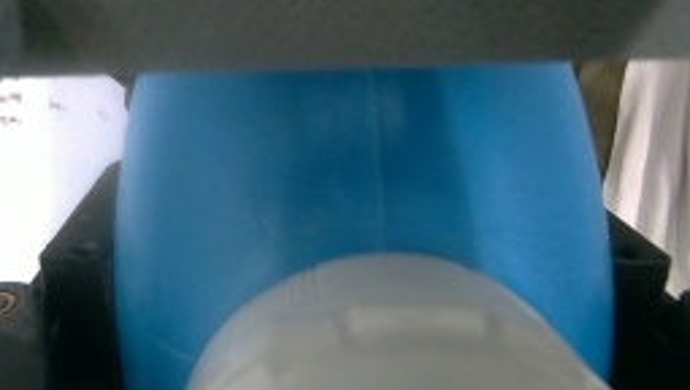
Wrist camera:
Question: Tell me the distance between the camera and the spot at pixel 385,88. (Unit: centimeters) Reply in plain English.
Answer: I'd say 7.0cm.

Question: Not the pixel distance, the real one: how far is the spot at pixel 453,312 from the spot at pixel 131,361 (centimeters)? Reply in plain English.
Answer: Straight line: 4.1cm.

Question: Find the depth of the spot at pixel 404,174. (Unit: centimeters) Reply in plain English.
Answer: I'd say 6.9cm.

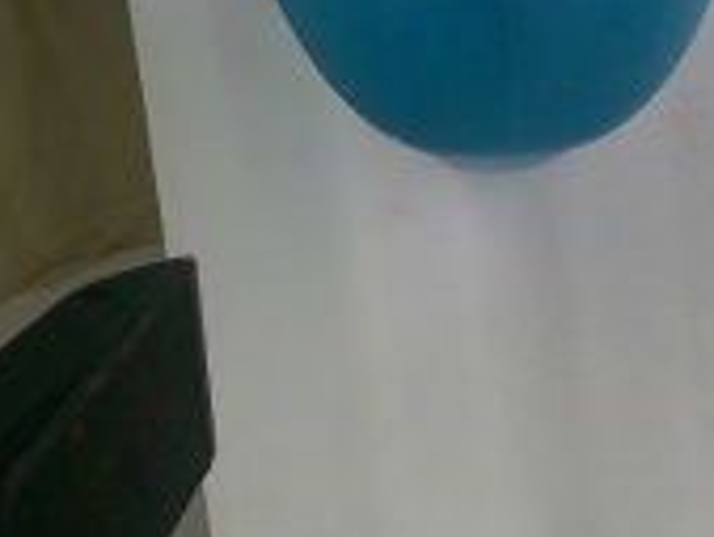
Question: Tell me the distance between the camera and the spot at pixel 661,112. (Unit: centimeters) Reply in plain English.
Answer: I'd say 22.8cm.

Question: Not the pixel distance, the real one: how far is the spot at pixel 23,517 from the spot at pixel 10,183 (centimeters)? Reply in plain English.
Answer: Straight line: 34.1cm.

Question: Find the depth of the spot at pixel 10,183. (Unit: centimeters) Reply in plain English.
Answer: I'd say 38.6cm.

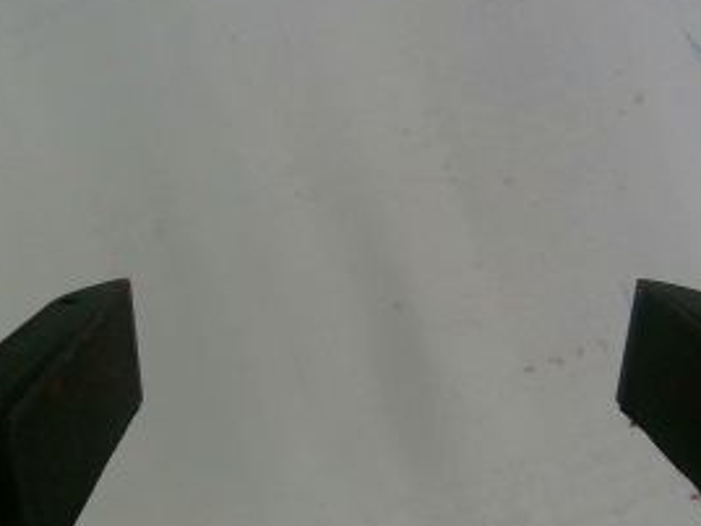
Question: Tell me the distance between the camera and the spot at pixel 115,483. (Unit: centimeters) Reply in plain English.
Answer: I'd say 22.6cm.

Question: Not the pixel distance, the real one: how far is the spot at pixel 631,123 from the spot at pixel 658,204 (centimeters)? Reply in plain English.
Answer: Straight line: 3.2cm.

Question: Find the depth of the spot at pixel 188,420. (Unit: centimeters) Reply in plain English.
Answer: I'd say 22.4cm.

